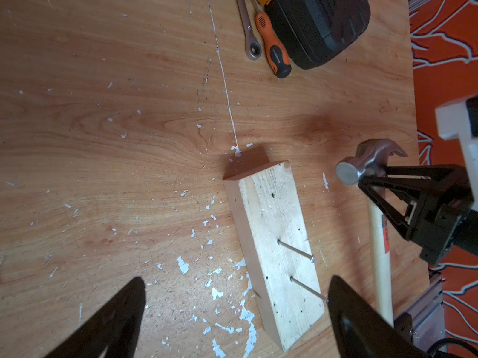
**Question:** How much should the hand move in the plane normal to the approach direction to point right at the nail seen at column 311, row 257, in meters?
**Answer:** Aligning the claw with the nail seen at column 311, row 257 in the tool frame takes 0.073 meters to the right and 0.068 meters down.

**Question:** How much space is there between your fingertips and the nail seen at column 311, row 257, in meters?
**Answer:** The nail seen at column 311, row 257 is 0.126 meters away.

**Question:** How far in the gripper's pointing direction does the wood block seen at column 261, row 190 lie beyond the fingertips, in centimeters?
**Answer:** Close to 13.4 centimeters.

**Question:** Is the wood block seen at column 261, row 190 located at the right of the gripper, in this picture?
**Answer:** Yes

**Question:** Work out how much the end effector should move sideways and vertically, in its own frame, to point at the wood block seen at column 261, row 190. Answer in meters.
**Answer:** It's 0.029 meters to the right and 0.032 meters down in the gripper's frame.

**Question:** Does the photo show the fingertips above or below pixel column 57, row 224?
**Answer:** The fingertips appear below pixel column 57, row 224 in the photo.

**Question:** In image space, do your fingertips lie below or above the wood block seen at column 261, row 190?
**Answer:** The fingertips appear below the wood block seen at column 261, row 190 in the picture.

